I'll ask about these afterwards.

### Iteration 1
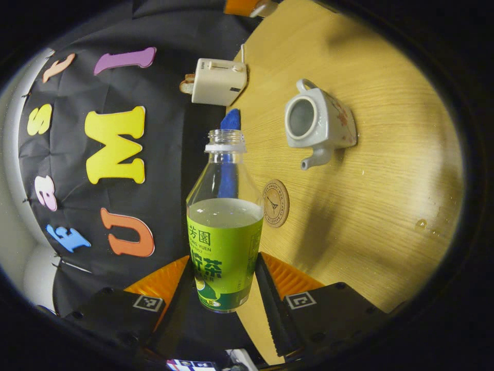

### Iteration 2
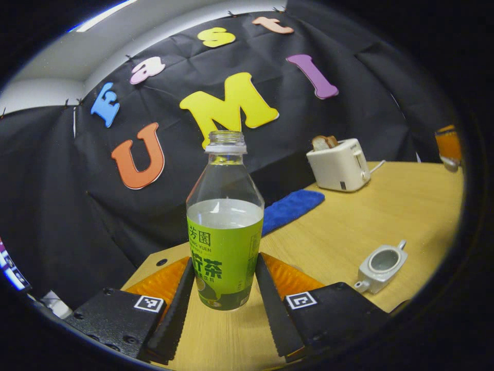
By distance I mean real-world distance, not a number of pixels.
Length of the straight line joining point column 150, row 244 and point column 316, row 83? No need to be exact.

Roughly 1146 millimeters.

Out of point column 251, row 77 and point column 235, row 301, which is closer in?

Point column 235, row 301.

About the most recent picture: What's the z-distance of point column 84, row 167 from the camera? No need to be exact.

Roughly 562 millimeters.

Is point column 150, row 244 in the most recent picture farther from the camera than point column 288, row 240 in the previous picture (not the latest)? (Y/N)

Y.

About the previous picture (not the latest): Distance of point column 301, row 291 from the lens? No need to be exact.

Roughly 78 millimeters.

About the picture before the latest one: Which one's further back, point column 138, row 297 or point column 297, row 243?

Point column 297, row 243.

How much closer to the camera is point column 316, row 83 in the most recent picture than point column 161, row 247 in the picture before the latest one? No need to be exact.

91 millimeters.

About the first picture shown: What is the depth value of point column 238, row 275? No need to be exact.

Roughly 110 millimeters.

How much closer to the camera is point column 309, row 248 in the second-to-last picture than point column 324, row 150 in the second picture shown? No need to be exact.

257 millimeters.

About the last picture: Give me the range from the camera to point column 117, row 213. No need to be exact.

Roughly 608 millimeters.

